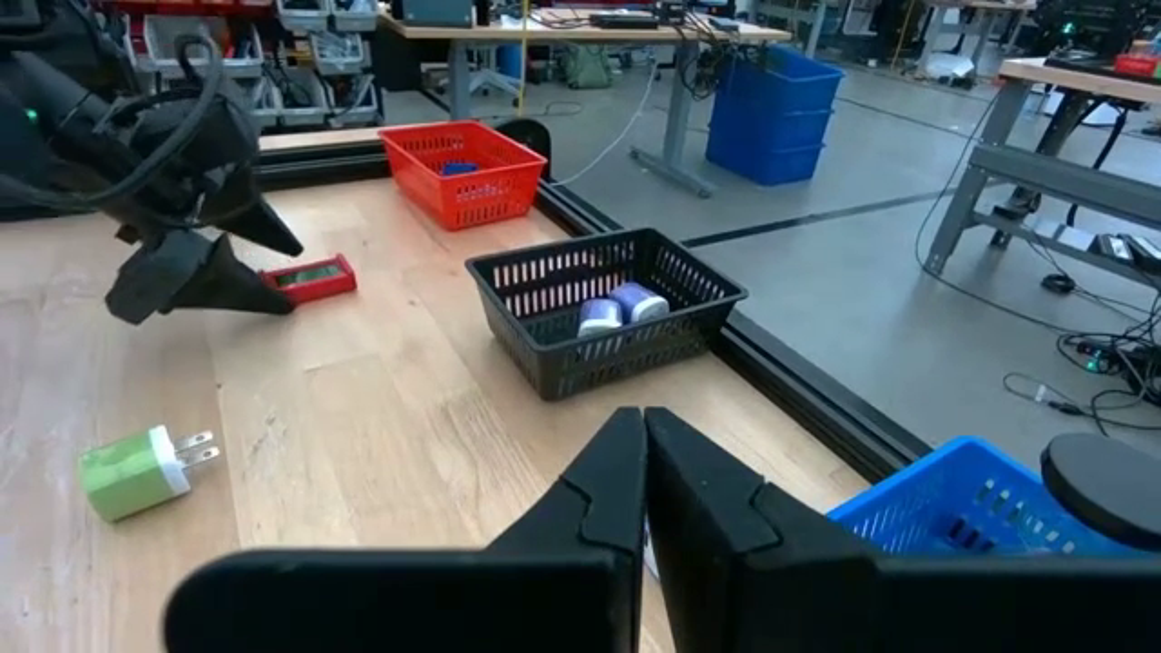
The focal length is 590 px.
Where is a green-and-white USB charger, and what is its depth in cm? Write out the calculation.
Location: (135, 468)
Edges: (138, 434), (163, 501)
Size in pixels = √((163 - 138)² + (501 - 434)²) = 72 px
Real size ≈ 3.3 cm
Depth = focal length × real size / size in pixels = 590 × 3.3 / 72 = 27.0 cm
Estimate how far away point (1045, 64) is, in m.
1.76
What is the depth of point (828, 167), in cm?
319.0
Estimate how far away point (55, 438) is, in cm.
30.4
